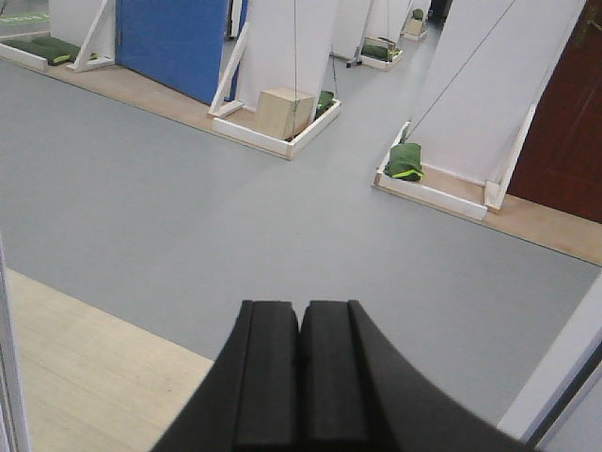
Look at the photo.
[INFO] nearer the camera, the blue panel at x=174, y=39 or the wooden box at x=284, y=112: wooden box
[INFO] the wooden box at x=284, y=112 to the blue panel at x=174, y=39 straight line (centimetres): 101
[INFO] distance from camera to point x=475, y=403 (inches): 58
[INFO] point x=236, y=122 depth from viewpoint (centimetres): 298
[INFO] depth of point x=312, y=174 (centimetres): 260
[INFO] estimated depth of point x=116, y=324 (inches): 56
